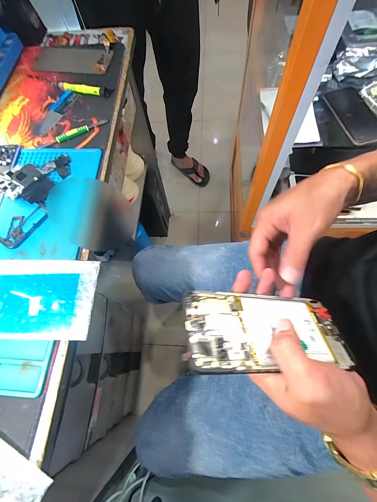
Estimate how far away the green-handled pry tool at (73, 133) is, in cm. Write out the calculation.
Edges: (38, 147), (107, 119)
Physical span parallel to the image plane ≈ 12.2 cm
Span in pixels = √((107 − 38)² + (147 − 119)²) = 74 px
Focal length ≈ 240 px
Depth = focal length × physical span ÷ span in pixels = 240 × 12.2 ÷ 74 = 39.6 cm
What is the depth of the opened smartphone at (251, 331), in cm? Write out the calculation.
Edges: (186, 332), (339, 333)
Physical span parallel to the image plane ≈ 13.8 cm
Span in pixels = √((339 − 186)² + (333 − 332)²) = 153 px
Depth = focal length × physical span ÷ span in pixels = 240 × 13.8 ÷ 153 = 21.6 cm
